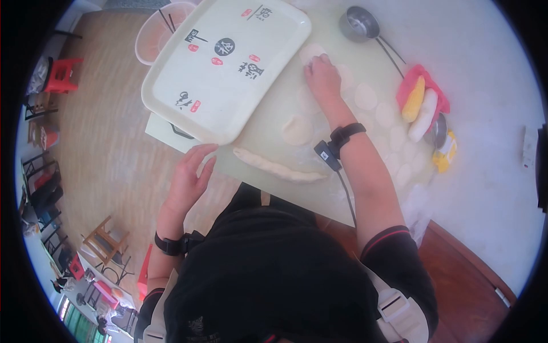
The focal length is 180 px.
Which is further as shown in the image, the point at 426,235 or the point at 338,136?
the point at 426,235

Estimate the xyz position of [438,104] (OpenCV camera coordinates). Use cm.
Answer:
(56.1, -23.0, 41.2)

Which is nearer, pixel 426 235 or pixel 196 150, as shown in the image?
pixel 196 150

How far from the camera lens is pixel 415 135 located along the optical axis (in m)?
0.459

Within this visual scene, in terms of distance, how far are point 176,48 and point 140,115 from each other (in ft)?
3.168

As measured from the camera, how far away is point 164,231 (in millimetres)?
254

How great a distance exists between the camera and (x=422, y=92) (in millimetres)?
407

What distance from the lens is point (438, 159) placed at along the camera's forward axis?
50.2 cm

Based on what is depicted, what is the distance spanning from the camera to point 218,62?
0.327 metres

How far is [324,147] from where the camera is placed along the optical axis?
1.181 ft

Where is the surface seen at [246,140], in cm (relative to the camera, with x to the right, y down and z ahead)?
(-8.5, -6.5, 39.6)

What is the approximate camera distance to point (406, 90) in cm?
43.7

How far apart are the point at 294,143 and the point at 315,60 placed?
0.208 meters

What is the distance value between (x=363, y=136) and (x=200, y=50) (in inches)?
16.09

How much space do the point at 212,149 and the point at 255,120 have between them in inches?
5.04

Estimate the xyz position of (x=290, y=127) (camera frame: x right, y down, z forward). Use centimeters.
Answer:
(1.8, -9.7, 41.5)

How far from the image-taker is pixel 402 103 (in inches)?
17.50

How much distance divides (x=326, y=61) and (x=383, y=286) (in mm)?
409

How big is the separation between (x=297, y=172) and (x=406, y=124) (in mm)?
405

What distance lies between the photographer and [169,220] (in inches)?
10.09
